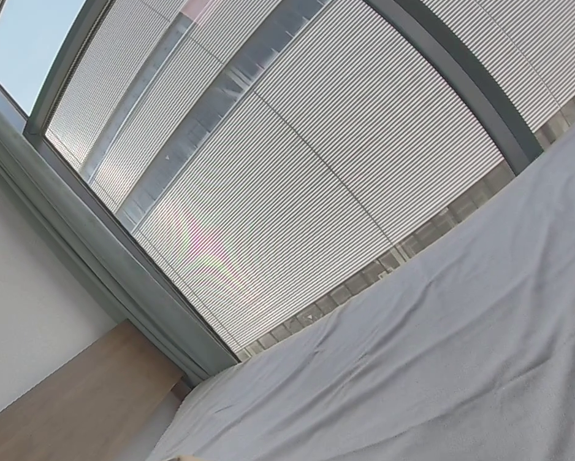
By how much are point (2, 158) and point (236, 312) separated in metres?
1.441

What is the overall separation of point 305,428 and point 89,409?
0.862 metres

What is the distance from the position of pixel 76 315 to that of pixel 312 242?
109.1 cm

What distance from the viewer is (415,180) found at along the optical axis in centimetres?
115.5

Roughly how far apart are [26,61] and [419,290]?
7.068ft

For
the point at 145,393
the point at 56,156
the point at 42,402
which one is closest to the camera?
the point at 42,402

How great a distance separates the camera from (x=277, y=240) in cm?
127.8

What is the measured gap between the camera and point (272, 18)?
3.683 ft

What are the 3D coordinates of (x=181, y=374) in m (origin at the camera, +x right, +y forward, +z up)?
(-0.473, 1.330, -0.669)

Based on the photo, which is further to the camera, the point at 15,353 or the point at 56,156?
the point at 56,156

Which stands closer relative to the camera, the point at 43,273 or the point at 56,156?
the point at 43,273

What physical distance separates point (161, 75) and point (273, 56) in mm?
466

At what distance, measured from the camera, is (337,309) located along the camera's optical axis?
43.06 inches

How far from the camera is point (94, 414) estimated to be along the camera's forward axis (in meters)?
0.888

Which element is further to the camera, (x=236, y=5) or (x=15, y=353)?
(x=236, y=5)

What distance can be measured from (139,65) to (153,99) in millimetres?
171

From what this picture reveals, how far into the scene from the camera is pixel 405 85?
110.2 cm

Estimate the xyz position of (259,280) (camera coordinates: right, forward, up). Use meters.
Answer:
(-0.112, 1.321, -0.206)

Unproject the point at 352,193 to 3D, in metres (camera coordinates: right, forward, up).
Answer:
(0.234, 1.199, 0.135)

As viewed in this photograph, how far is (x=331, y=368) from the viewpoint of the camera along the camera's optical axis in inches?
29.51

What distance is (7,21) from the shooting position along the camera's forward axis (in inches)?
51.35

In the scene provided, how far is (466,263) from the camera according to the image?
0.748 meters

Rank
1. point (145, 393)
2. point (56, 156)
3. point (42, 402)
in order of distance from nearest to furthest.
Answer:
point (42, 402) < point (145, 393) < point (56, 156)
